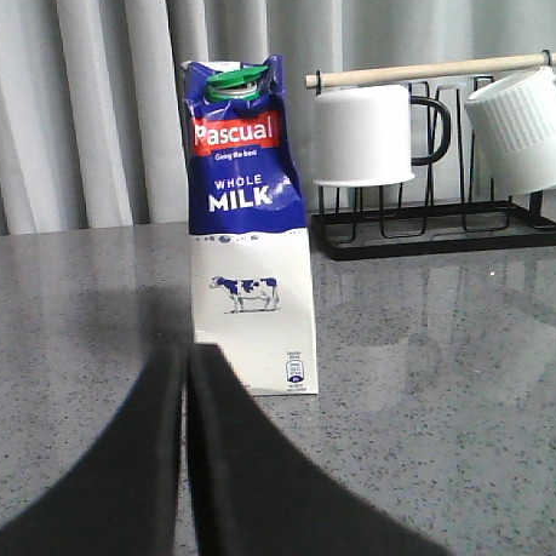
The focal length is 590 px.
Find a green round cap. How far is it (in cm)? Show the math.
Position in the image: (234, 79)
Endpoints: (207, 84), (262, 73)
Span in pixels = √((262 - 207)² + (84 - 73)²) = 56 px
Real span ≈ 3.0 cm
Depth = focal length · real span / span in pixels = 590 · 3.0 / 56 = 31.6 cm
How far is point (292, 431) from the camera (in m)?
0.33
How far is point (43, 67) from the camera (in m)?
0.75
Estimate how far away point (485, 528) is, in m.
0.25
